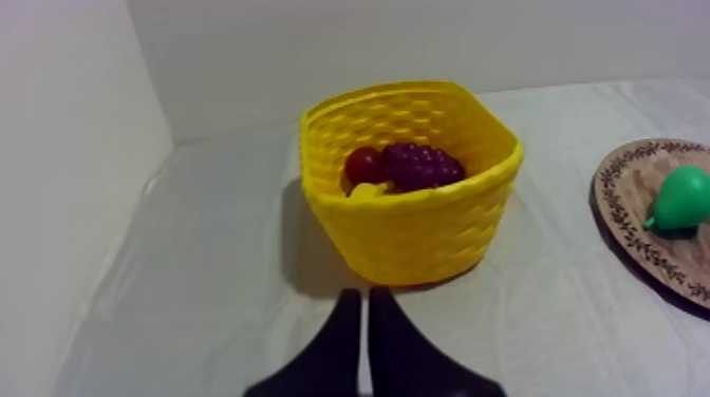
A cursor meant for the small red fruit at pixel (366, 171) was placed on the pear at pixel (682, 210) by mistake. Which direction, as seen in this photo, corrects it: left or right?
left

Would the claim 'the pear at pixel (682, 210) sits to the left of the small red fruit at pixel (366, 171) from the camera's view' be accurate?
no

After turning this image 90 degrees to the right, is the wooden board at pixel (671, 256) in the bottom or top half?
bottom

